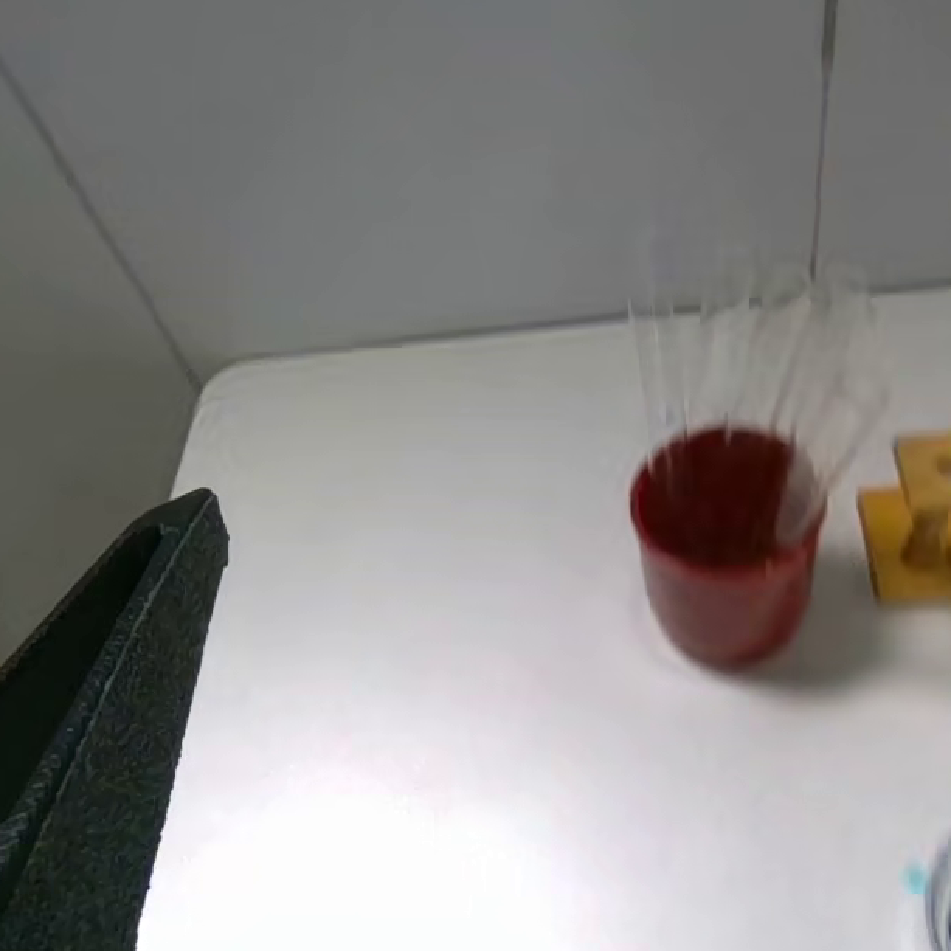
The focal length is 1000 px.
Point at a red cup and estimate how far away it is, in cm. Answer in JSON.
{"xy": [726, 579], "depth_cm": 41.0}
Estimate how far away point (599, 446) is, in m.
0.586
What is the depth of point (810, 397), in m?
0.572
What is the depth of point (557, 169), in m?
0.549
